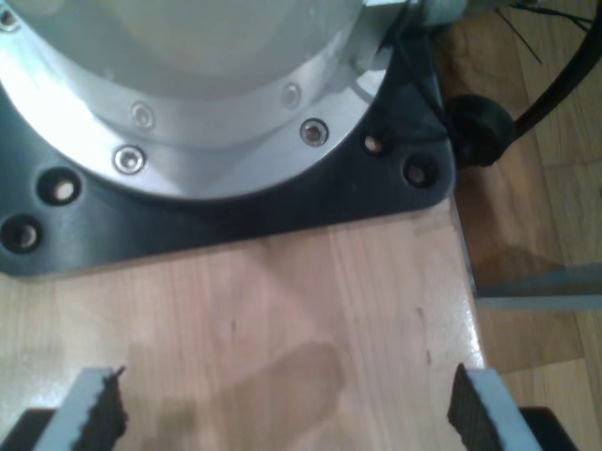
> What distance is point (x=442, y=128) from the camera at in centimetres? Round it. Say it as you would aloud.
Nineteen centimetres.
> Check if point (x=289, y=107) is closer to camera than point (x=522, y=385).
Yes.
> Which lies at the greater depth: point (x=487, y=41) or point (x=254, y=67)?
Point (x=487, y=41).
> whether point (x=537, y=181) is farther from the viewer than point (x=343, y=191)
Yes.
